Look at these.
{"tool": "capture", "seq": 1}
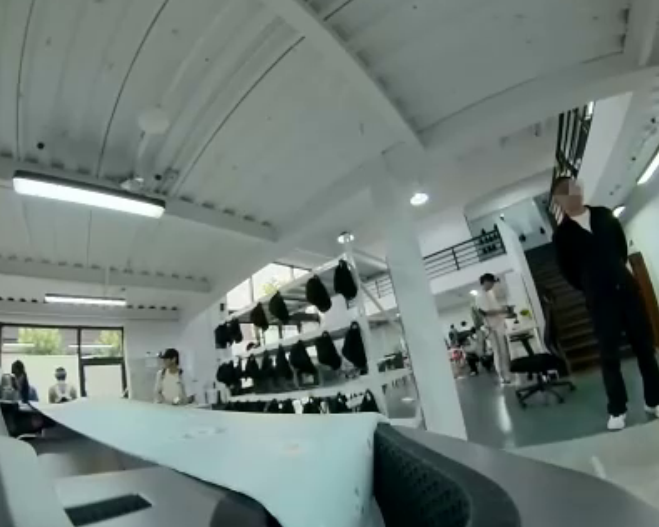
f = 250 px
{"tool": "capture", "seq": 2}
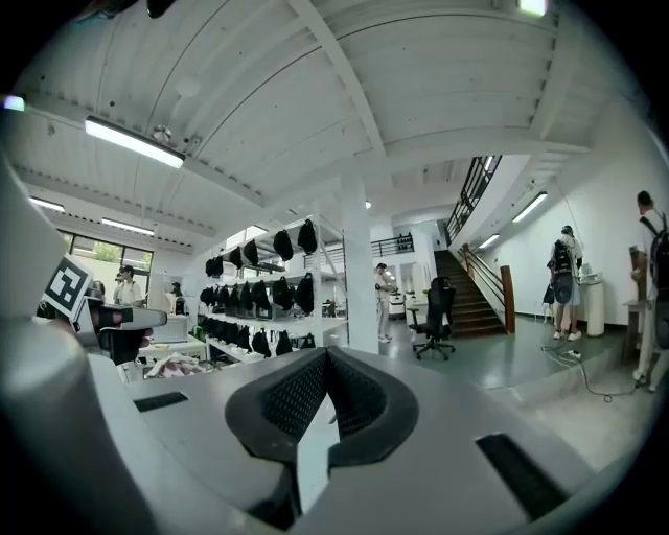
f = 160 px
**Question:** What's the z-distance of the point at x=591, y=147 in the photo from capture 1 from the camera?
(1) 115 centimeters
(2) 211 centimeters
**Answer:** 2

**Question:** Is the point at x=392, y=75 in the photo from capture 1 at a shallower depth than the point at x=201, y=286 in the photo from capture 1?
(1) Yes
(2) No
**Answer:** 1

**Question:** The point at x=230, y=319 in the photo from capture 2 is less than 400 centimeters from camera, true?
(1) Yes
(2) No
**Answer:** 1

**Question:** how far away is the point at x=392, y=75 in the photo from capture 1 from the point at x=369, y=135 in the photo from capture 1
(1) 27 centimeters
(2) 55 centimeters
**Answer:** 2

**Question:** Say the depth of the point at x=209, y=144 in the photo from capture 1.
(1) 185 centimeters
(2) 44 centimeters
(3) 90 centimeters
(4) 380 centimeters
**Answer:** 1

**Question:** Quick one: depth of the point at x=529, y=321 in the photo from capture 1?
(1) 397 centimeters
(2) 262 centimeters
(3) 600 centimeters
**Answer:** 2

